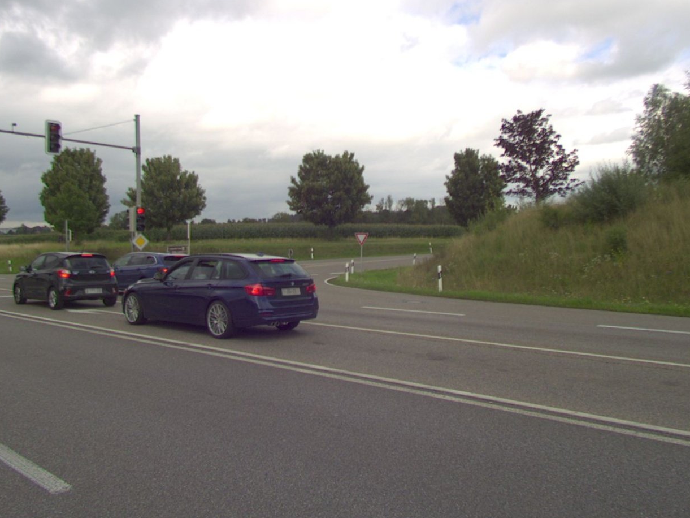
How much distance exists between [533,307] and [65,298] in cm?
1267

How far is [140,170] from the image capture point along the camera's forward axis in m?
60.4

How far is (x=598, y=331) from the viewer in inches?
429

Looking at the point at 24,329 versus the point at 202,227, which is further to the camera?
the point at 202,227

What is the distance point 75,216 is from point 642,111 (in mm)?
48105

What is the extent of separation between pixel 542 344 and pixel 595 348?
0.78 metres

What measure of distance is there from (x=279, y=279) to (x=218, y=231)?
64.6 meters

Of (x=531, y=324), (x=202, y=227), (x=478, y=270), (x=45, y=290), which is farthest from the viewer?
(x=202, y=227)

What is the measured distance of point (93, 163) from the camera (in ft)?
242

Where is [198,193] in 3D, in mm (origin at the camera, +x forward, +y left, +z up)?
(60339, 15927, 6947)

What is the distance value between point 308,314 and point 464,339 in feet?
8.89

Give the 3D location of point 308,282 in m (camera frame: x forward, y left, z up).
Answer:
(9.87, 0.64, -0.40)

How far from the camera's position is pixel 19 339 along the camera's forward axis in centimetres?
950

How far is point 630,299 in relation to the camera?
18.2 meters

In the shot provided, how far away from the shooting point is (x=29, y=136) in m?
21.6

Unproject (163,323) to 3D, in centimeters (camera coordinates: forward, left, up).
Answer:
(1172, 384, -132)

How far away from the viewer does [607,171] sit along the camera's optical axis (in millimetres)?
24023

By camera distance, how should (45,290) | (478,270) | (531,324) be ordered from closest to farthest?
(531,324)
(45,290)
(478,270)

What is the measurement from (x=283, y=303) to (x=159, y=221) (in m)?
52.0

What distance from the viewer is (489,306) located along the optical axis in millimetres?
16331

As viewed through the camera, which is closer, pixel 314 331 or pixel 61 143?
pixel 314 331

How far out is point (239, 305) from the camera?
9.21 metres

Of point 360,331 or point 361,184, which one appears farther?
point 361,184
